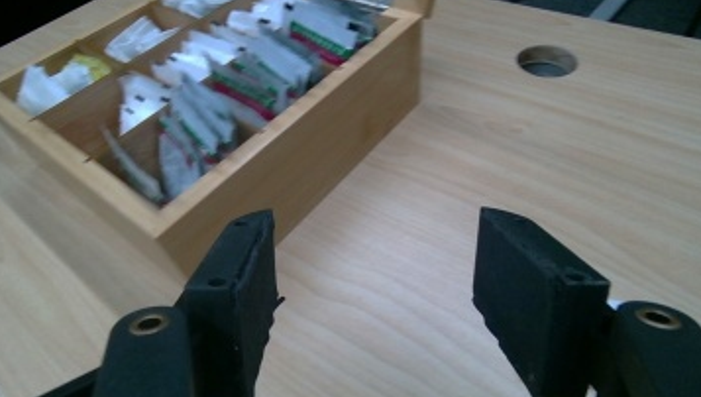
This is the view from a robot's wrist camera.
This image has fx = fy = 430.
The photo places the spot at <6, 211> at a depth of 321 millimetres.
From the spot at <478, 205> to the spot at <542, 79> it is 149 millimetres.
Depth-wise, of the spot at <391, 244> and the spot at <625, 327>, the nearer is the spot at <625, 327>.
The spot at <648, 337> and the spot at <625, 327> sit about 3 millimetres from each other.
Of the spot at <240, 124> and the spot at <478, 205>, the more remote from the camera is the spot at <478, 205>.
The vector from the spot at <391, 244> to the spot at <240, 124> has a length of 115 millimetres.
